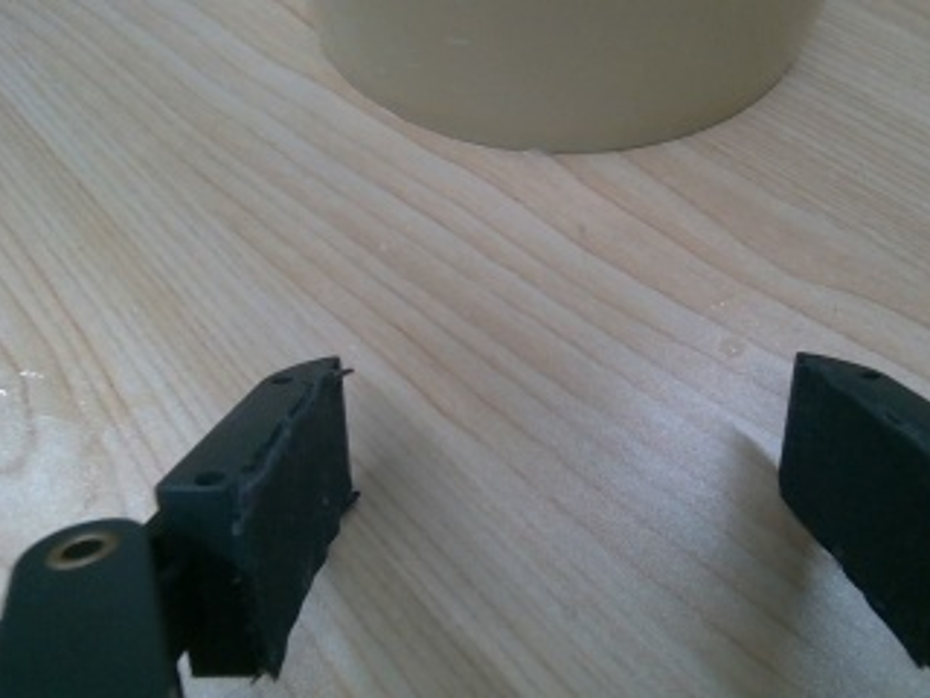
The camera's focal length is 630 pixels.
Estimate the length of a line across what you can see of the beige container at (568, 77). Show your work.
Real span ~ 10.1 cm
Opposite edges: (347, 75), (780, 75)
Apparent span = 780 - 347 = 433 px
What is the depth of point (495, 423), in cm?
11.0
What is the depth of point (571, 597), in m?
0.096
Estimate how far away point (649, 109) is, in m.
0.133
